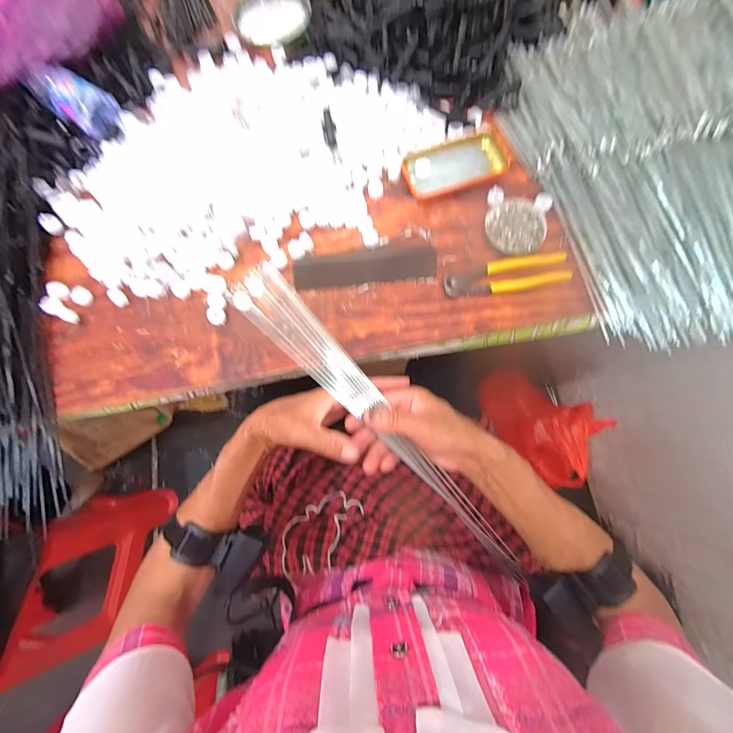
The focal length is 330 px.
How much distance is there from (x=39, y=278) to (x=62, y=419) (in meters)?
0.22

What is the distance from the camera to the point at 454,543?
450 millimetres

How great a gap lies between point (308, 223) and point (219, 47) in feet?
1.26

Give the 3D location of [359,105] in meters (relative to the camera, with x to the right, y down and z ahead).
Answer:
(-0.011, -0.407, 0.517)

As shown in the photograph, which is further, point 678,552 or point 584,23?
point 678,552

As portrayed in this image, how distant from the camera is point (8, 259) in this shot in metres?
0.46

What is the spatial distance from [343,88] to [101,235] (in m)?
0.43

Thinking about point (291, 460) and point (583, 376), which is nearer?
point (291, 460)

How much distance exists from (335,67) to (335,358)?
0.50 metres

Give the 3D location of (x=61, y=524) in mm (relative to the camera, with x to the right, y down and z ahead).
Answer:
(-782, 405, 850)

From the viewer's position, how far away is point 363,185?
49.0 centimetres

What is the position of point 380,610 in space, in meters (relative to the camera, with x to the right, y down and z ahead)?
(0.013, 0.224, 0.304)

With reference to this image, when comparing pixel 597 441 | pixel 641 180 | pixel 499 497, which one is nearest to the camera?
pixel 499 497

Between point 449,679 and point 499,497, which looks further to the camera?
point 499,497

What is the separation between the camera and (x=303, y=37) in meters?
0.55

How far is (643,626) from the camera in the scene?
0.919ft

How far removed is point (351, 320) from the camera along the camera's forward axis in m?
0.45

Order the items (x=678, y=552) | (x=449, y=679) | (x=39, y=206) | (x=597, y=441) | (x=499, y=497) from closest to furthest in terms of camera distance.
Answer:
(x=449, y=679) < (x=499, y=497) < (x=39, y=206) < (x=678, y=552) < (x=597, y=441)

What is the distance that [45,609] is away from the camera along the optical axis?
103.6cm

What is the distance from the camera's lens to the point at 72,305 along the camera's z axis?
470 millimetres

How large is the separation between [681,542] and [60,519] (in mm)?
1511

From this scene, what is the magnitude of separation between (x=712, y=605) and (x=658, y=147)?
92.1 centimetres

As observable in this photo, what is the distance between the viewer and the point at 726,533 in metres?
0.65
